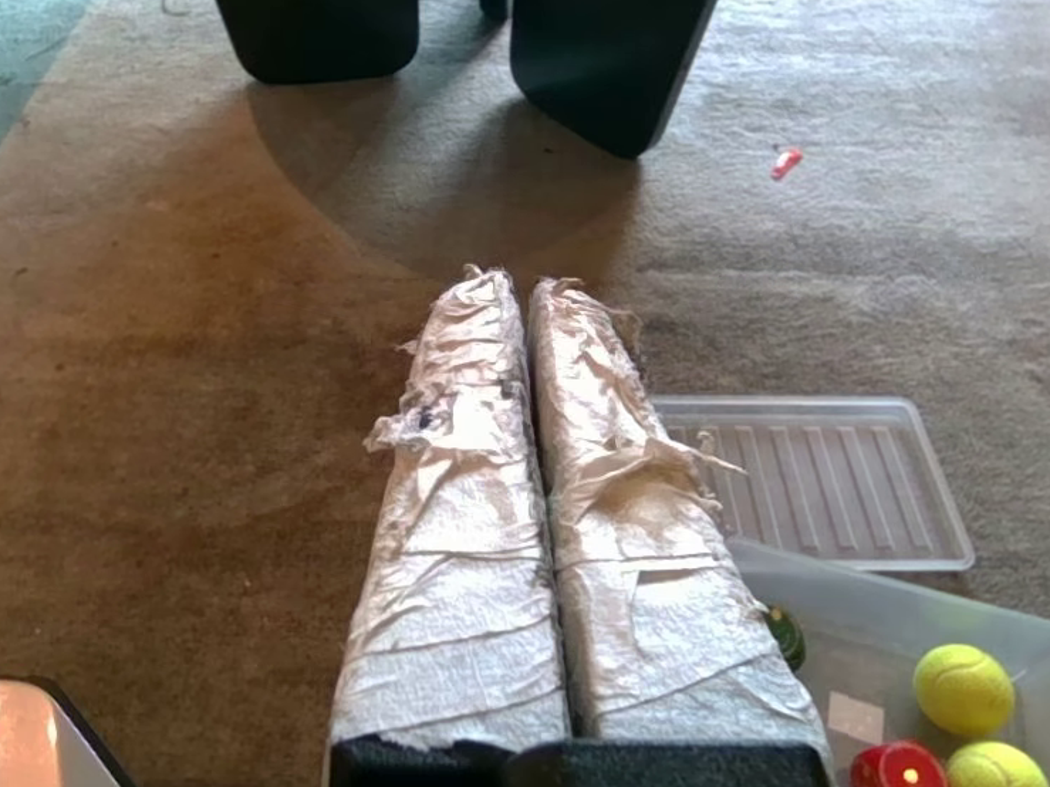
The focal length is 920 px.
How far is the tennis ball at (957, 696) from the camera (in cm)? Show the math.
Physical size ≈ 6.4 cm
Opposite edges: (933, 721), (994, 659)
Size in pixels = √((994 − 933)² + (721 − 659)²) = 87 px
Depth = focal length × physical size ÷ size in pixels = 920 × 6.4 ÷ 87 = 67.7 cm
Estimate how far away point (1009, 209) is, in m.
1.093
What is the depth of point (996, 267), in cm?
102.8
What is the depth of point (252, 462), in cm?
85.7
